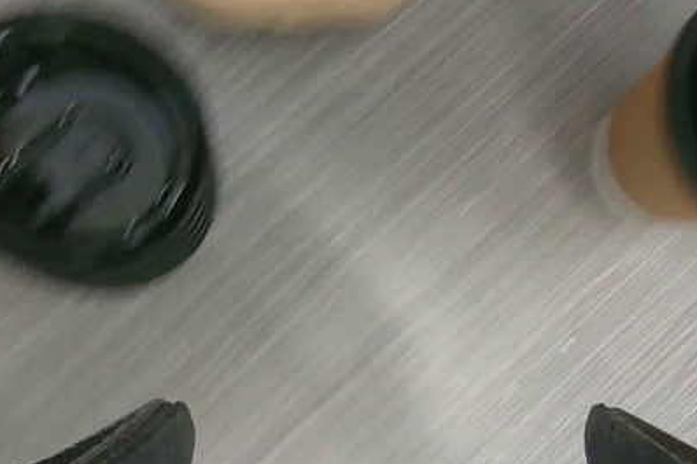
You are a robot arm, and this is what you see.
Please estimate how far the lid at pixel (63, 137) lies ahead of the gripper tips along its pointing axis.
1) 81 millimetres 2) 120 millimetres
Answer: 2
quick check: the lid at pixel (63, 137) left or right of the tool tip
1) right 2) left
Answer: 2
